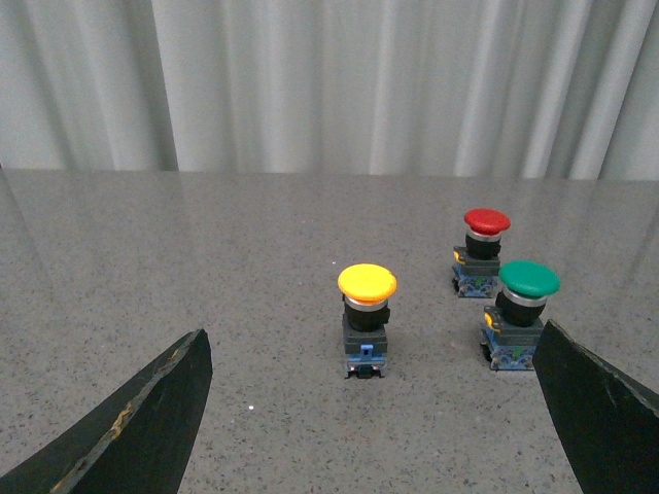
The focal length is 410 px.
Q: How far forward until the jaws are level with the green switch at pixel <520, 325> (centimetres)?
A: 13.8 cm
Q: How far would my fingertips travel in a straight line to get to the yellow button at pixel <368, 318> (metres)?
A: 0.170 m
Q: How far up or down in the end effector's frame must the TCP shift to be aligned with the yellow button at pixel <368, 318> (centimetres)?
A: 10.5 cm down
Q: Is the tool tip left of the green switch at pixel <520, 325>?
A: yes
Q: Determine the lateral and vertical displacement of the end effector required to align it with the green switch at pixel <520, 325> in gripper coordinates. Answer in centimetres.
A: 12.1 cm right and 11.6 cm down
